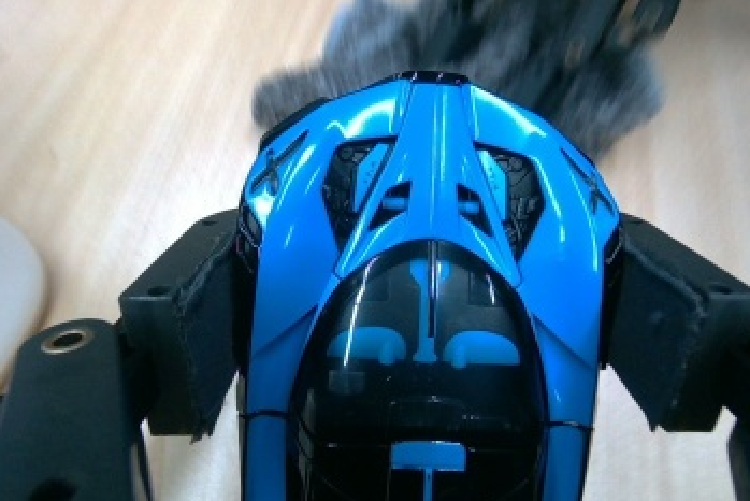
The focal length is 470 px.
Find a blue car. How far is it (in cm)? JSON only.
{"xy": [426, 233], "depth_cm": 7.3}
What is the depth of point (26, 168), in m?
0.22
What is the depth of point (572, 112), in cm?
17.8
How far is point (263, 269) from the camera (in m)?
0.08
